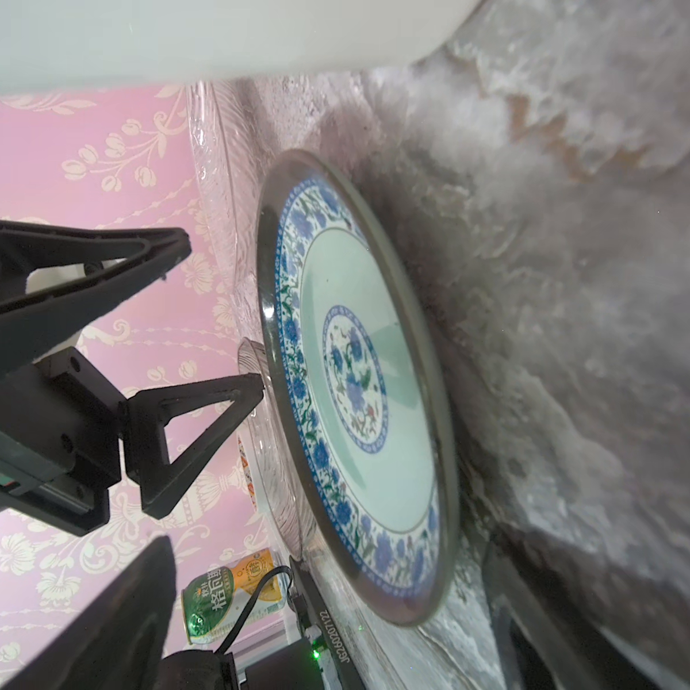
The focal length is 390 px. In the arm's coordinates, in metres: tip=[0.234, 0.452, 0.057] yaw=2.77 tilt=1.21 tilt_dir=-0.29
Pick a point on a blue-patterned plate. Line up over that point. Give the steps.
Blue-patterned plate: at (356, 375)
Spot straight below the gripper: (437, 511)
Gap right in the picture ≈ -0.054 m
Gap up in the picture ≈ 0.005 m
Picture right, in the arm's axes = (cos(yaw), sin(yaw)) = (cos(2.77), sin(2.77)) = (-0.932, 0.363)
Picture up, in the arm's axes = (-sin(yaw), cos(yaw)) = (-0.363, -0.932)
Move = gap right * picture right + gap up * picture up = -0.054 * (-0.932, 0.363) + 0.005 * (-0.363, -0.932) = (0.049, -0.024) m
Target = tip + move = (0.234, 0.452) + (0.049, -0.024) = (0.283, 0.428) m
Length of the move = sqrt(0.049^2 + (-0.024)^2) = 0.055 m
Lined up to begin with (within 0.02 m)? 0.055 >= 0.02, so no
